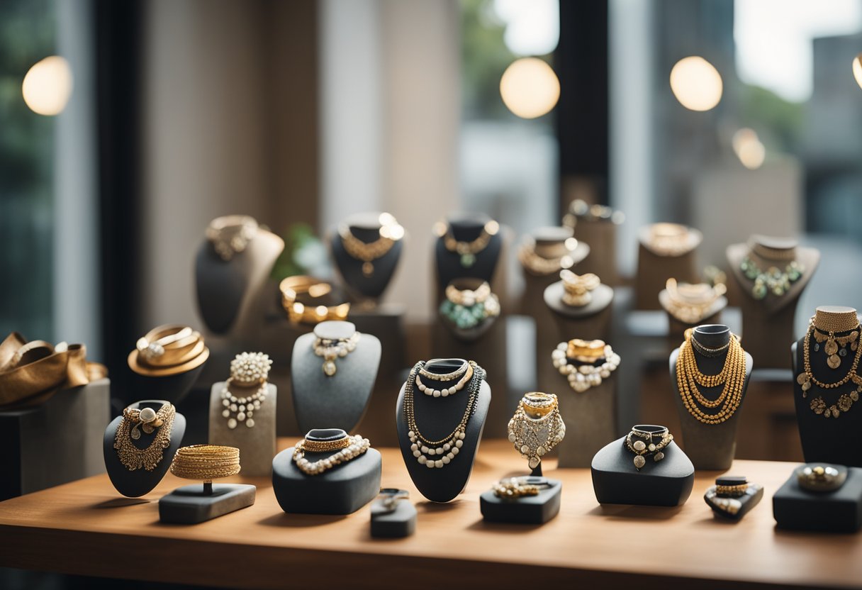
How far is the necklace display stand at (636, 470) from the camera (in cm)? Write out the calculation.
Edge pixels: (590, 468), (694, 468)
Actual size ≈ 24.1 cm
Size in the image = 694 − 590 = 104 px
Focal length ≈ 880 px
Depth = focal length × actual size ÷ size in the image = 880 × 24.1 ÷ 104 = 203.9 cm
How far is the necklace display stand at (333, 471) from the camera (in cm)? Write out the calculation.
Edge pixels: (272, 471), (381, 471)
Actual size ≈ 25.4 cm
Size in the image = 381 − 272 = 109 px
Depth = focal length × actual size ÷ size in the image = 880 × 25.4 ÷ 109 = 205.1 cm
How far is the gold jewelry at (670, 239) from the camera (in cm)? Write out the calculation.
Edge pixels: (638, 237), (702, 240)
Actual size ≈ 21.6 cm
Size in the image = √((702 − 638)² + (240 − 237)²) = 64 px
Depth = focal length × actual size ÷ size in the image = 880 × 21.6 ÷ 64 = 297.0 cm
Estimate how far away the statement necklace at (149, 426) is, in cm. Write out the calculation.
Edge pixels: (146, 407), (146, 471)
Actual size ≈ 15.7 cm
Size in the image = 471 − 407 = 64 px
Depth = focal length × actual size ÷ size in the image = 880 × 15.7 ÷ 64 = 215.9 cm
